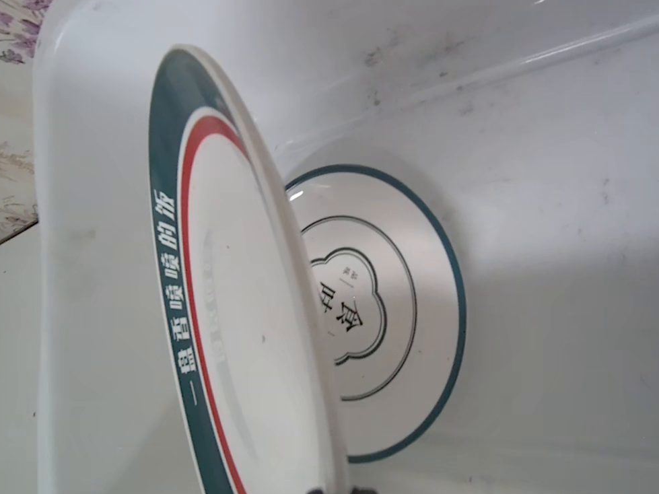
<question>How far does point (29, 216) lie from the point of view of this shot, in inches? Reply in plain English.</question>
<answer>In camera coordinates, point (29, 216) has a depth of 24.4 in.</answer>
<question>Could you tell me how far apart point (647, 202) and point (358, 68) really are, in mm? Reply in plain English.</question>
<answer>Point (647, 202) and point (358, 68) are 187 mm apart.</answer>
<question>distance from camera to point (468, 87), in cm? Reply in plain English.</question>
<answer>The z-distance from the camera to point (468, 87) is 27.1 cm.</answer>
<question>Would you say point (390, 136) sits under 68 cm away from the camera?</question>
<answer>Yes.</answer>
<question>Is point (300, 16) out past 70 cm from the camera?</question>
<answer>No.</answer>
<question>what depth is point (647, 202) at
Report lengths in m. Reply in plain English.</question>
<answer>The camera sees point (647, 202) at a depth of 0.220 m.</answer>
